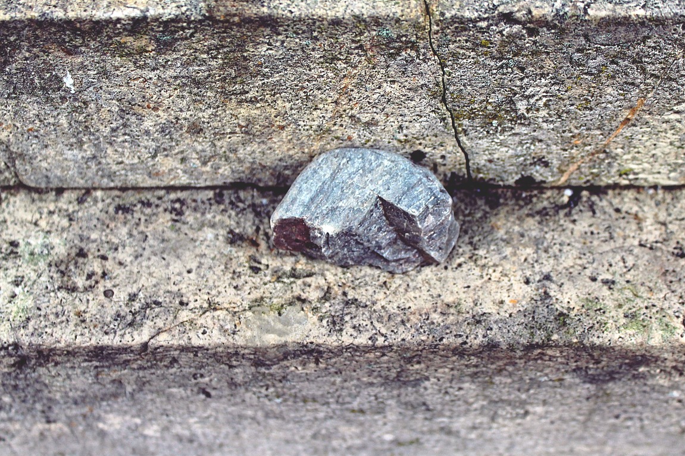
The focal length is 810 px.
Query: What's the end-to-end length of the gray rock? [cm] Return JSON.
Result: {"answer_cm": 8.0}
Query: How far from the camera would you say the gray rock is? [cm] Return JSON.
Result: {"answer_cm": 36.2}
